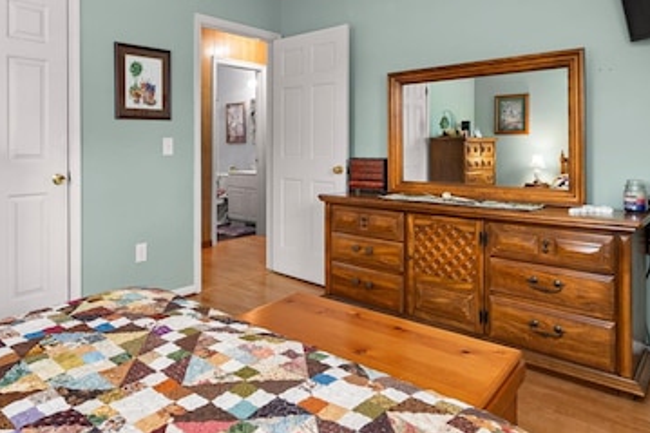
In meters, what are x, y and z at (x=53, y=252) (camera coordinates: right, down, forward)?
(-1.69, 0.22, 2.91)

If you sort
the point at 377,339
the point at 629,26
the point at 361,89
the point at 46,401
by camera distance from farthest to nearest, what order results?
the point at 361,89 > the point at 629,26 > the point at 377,339 > the point at 46,401

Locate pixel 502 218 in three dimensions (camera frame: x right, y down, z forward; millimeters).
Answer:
(939, -9, 2700)

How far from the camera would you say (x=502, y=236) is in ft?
8.96

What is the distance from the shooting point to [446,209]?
293 centimetres

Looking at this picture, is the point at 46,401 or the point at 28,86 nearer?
the point at 46,401

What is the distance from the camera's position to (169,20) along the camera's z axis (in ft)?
10.8

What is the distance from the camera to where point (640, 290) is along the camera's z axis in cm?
263

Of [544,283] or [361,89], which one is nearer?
[544,283]

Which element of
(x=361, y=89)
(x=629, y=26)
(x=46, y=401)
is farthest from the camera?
(x=361, y=89)

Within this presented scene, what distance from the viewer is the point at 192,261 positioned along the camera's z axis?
3.71 m

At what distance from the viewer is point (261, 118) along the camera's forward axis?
6.24m

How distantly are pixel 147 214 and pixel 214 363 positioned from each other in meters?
2.52

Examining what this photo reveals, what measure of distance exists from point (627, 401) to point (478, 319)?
0.72 metres

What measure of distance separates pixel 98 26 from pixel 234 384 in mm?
2791

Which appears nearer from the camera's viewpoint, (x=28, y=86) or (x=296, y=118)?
(x=28, y=86)

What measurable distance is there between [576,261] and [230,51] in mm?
4362

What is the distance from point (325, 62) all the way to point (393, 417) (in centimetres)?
332

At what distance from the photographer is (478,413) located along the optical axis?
99 cm

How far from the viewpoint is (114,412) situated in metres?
0.89

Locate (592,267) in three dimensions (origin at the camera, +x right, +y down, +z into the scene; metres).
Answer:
(1.27, 0.22, 2.48)

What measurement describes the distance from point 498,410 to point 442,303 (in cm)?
151

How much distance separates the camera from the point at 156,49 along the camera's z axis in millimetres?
3247
